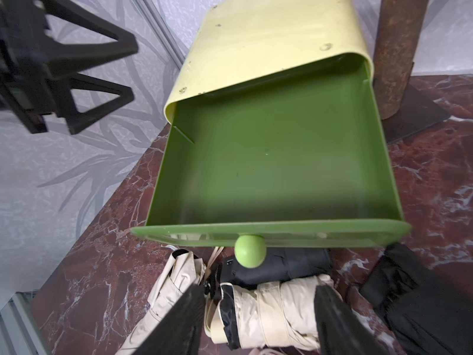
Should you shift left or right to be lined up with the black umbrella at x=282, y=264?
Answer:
Right, I think.
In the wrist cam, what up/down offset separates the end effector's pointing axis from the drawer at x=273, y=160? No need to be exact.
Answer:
1 cm up.
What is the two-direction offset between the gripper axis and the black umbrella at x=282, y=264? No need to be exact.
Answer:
You'd move 3 cm right and 12 cm down.
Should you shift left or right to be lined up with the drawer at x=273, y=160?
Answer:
Right, no doubt.
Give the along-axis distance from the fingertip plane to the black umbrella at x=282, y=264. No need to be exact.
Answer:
Close to 12 cm.
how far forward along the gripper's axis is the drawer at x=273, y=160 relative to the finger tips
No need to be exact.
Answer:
13 cm.
